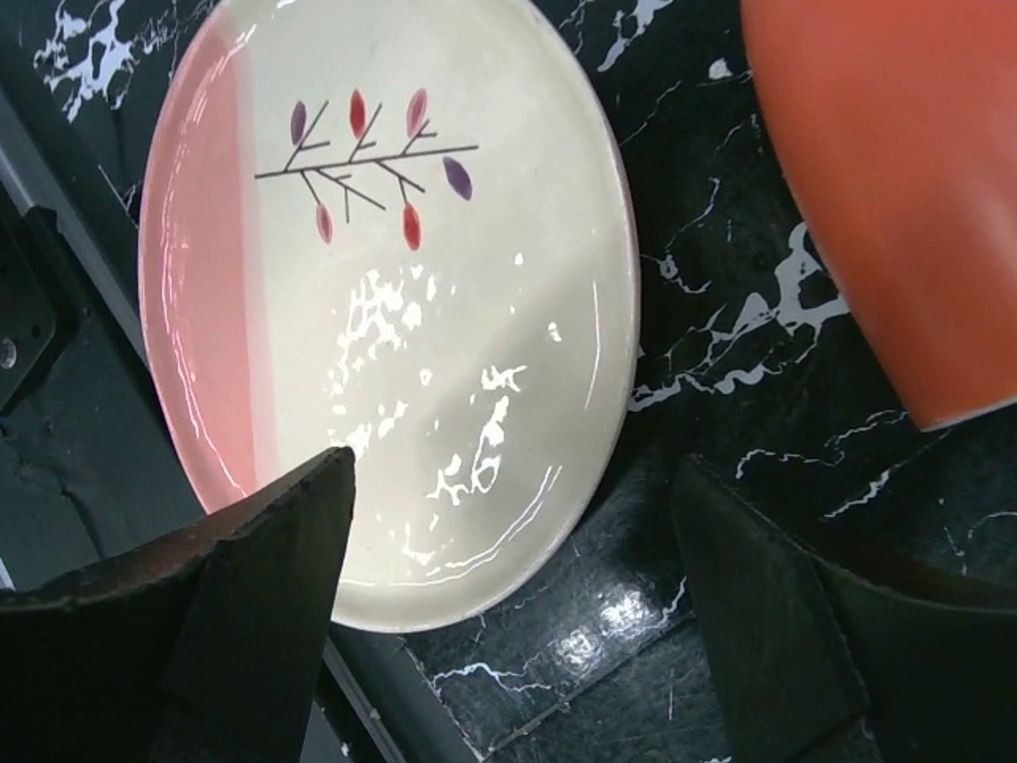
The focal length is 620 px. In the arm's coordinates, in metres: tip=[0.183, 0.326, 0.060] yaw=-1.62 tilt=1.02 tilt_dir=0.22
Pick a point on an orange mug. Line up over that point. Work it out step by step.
Orange mug: at (906, 175)
Spot straight below the gripper: (537, 466)
Error right in the image: about 0.083 m
Error up in the image: about 0.049 m
Image right, in the arm's axes = (cos(yaw), sin(yaw)) = (cos(-1.62), sin(-1.62)) = (-0.049, -0.999)
Image up, in the arm's axes = (-sin(yaw), cos(yaw)) = (0.999, -0.049)
Move = error right * image right + error up * image up = 0.083 * (-0.049, -0.999) + 0.049 * (0.999, -0.049) = (0.045, -0.085) m
Goal = tip + move = (0.183, 0.326) + (0.045, -0.085) = (0.228, 0.241) m
Distance to move = sqrt(0.045^2 + (-0.085)^2) = 0.096 m
Already lined up (within 0.02 m)? 0.096 >= 0.02, so no
